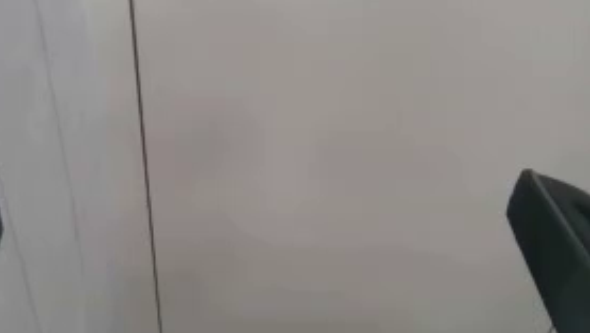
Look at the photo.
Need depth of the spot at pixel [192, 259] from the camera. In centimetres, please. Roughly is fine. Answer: 65 centimetres
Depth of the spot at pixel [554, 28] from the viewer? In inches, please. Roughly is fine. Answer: 21 inches
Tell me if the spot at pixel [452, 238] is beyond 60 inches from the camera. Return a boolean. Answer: False
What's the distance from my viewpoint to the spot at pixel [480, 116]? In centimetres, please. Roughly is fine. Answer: 57 centimetres
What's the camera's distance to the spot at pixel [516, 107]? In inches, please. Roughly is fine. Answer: 22 inches
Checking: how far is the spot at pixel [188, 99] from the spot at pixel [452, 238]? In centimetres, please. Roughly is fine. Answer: 28 centimetres
